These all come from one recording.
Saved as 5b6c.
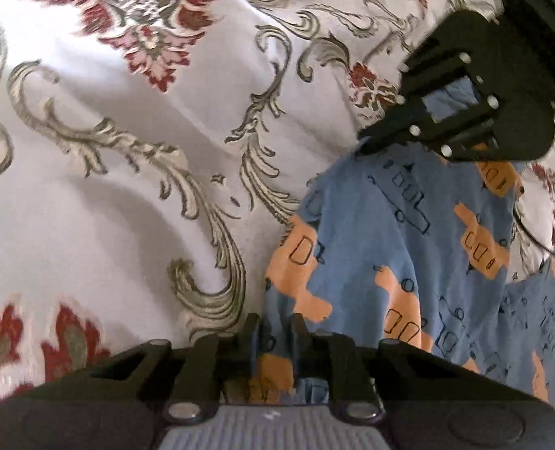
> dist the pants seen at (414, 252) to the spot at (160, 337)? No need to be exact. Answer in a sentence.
A straight line from the pants seen at (414, 252) to the spot at (160, 337) would be 0.19 m long.
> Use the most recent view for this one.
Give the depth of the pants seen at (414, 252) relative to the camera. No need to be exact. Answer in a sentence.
The z-distance from the camera to the pants seen at (414, 252) is 0.22 m.
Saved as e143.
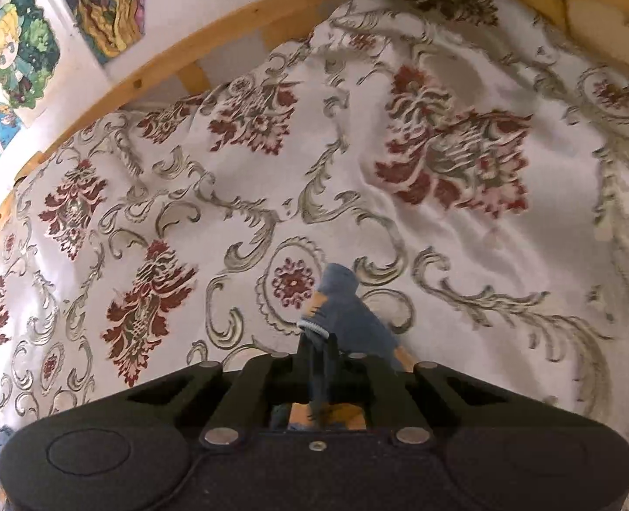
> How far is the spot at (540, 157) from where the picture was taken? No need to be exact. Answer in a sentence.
From the viewpoint of this photo, the spot at (540, 157) is 0.17 m away.
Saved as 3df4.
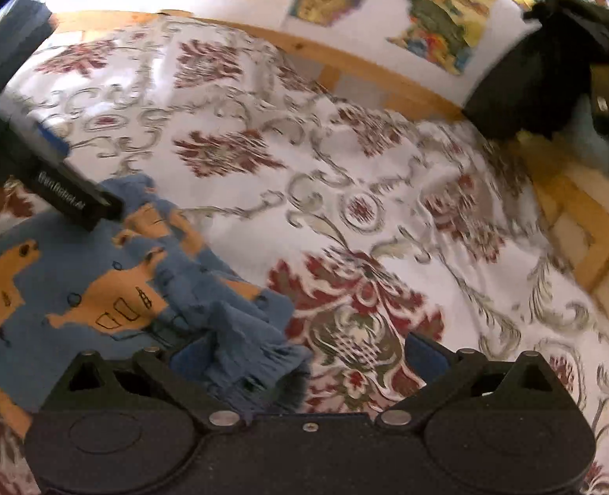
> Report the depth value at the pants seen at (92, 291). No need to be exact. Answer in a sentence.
From where the picture was taken, the pants seen at (92, 291) is about 0.13 m away.
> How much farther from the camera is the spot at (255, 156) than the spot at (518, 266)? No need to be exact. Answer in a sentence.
The front-to-back separation from the spot at (518, 266) back to the spot at (255, 156) is 0.10 m.
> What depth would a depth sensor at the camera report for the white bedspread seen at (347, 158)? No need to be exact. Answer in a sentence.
Seen from the camera, the white bedspread seen at (347, 158) lies at a depth of 0.48 m.
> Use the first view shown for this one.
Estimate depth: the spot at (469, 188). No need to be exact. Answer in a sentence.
The spot at (469, 188) sits 0.25 m from the camera.
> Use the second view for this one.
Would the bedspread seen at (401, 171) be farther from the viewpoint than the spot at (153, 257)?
No
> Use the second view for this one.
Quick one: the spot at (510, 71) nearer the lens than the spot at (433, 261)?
No
